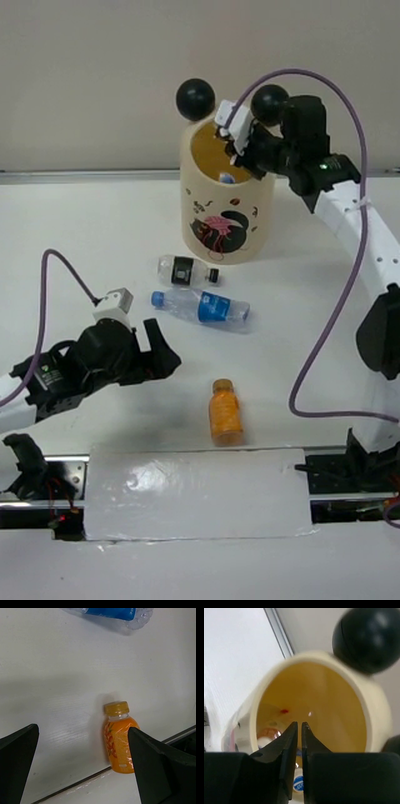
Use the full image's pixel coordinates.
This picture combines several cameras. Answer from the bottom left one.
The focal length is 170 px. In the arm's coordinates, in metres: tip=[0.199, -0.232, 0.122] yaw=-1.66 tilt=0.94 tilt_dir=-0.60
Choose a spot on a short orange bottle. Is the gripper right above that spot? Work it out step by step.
Short orange bottle: pixel (119, 742)
Spot straight below the gripper: (43, 715)
Error right in the image: about 0.109 m
Error up in the image: about -0.047 m
Image right, in the arm's axes = (cos(yaw), sin(yaw)) = (cos(-1.66), sin(-1.66)) = (-0.089, -0.996)
Image up, in the arm's axes = (-sin(yaw), cos(yaw)) = (0.996, -0.089)
Move = error right * image right + error up * image up = 0.109 * (-0.089, -0.996) + (-0.047) * (0.996, -0.089) = (-0.057, -0.104) m
Target = tip + move = (0.199, -0.232) + (-0.057, -0.104) = (0.142, -0.336) m
Distance to move = sqrt((-0.057)^2 + (-0.104)^2) = 0.119 m
Lined up (within 0.02 m)? 0.119 >= 0.02, so no
